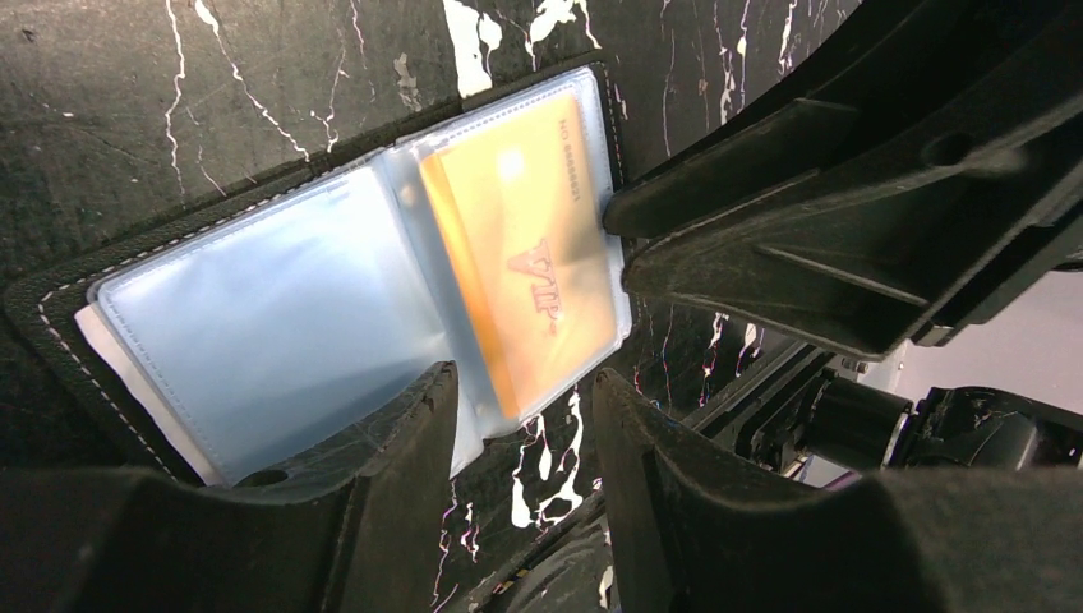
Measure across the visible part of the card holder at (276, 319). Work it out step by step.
True size ≈ 13.5 cm
Edge pixels: (124, 437), (599, 228)
Size in pixels = √((599 − 124)² + (437 − 228)²) = 519 px
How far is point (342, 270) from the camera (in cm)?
12.6
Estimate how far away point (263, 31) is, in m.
0.11
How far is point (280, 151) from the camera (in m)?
0.12
